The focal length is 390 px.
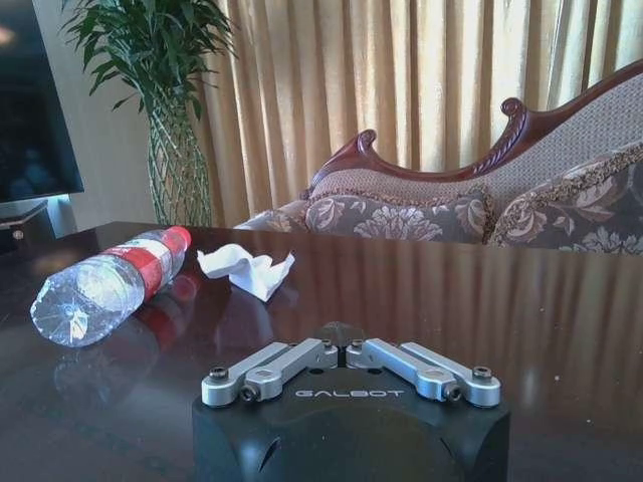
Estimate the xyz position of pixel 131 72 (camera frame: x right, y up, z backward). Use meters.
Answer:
(-0.904, 0.828, -1.891)

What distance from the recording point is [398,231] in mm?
1421

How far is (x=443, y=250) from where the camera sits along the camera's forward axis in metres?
0.458

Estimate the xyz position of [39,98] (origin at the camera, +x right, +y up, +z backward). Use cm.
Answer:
(-141.7, 73.6, -198.3)

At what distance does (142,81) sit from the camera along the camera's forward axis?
1.881 meters

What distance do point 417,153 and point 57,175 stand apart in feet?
6.394

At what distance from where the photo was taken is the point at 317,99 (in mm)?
2313

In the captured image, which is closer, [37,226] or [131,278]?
[131,278]

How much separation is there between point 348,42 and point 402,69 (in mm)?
350

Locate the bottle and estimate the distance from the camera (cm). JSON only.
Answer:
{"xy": [105, 285], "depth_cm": 30.9}

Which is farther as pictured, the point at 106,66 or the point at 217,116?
the point at 217,116

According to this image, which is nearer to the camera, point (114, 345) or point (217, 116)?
point (114, 345)

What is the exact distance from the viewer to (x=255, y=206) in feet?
8.791

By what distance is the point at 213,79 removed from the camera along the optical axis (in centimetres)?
253.2

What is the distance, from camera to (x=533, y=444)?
0.189m

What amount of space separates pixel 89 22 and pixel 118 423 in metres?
2.102

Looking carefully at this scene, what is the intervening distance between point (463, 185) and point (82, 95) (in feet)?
7.460

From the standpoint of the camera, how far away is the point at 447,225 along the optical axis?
137.3 centimetres
